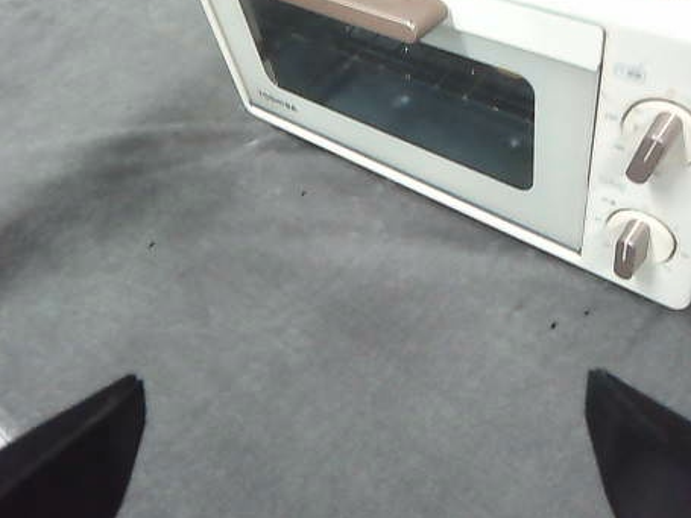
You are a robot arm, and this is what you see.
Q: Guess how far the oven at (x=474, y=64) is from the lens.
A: about 0.355 m
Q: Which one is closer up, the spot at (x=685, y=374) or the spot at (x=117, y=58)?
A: the spot at (x=685, y=374)
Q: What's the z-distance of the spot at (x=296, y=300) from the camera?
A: about 0.474 m
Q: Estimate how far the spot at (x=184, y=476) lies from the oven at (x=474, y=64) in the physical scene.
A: about 0.289 m
